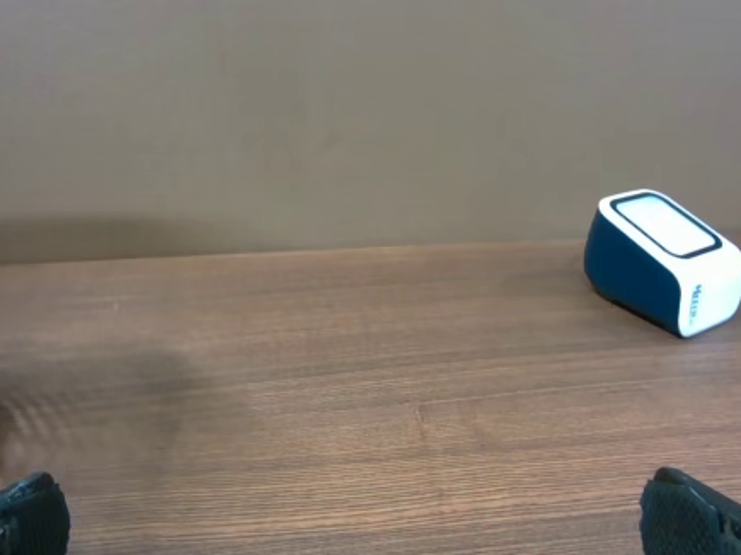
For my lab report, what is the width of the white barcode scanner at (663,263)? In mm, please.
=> 137 mm
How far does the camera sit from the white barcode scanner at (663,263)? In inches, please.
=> 17.7 in
